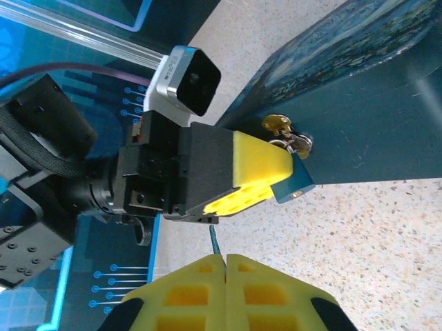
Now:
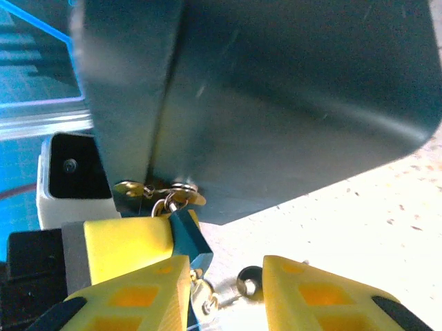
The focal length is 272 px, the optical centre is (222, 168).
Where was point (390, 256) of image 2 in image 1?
[384, 209]
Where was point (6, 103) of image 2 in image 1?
out of view
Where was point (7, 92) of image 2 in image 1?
out of view
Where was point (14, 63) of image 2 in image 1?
out of view
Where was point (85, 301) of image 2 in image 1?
on the gripper
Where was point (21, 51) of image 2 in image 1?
out of view
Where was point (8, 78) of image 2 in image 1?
out of view
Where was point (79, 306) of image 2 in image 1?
on the gripper
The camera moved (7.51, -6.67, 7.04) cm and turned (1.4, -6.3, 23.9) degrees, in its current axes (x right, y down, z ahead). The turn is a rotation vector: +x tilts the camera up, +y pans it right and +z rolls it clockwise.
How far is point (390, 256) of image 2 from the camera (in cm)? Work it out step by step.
Match in image 1: (384, 209)
Lens distortion: small
Corrected for the turn = (384, 209) rotated by (-1.4, 6.3, -23.9) degrees = (431, 138)
Parallax in y = 138 - 256 = -118 px
Pixels from centre = 138 - 168 = -30 px
Depth = (focal length · move down - pixels from centre · move ahead) / parallax = (272 · (-6.67) - (-30) · 7.04) / (-118) = (-1814.24 - (-211.2)) / (-118) = -1603.04 / (-118) = 13.6 cm
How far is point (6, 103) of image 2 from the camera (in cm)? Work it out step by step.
Match in image 1: out of view, so can't triangulate
Depth by eye ≈ 66.1 cm
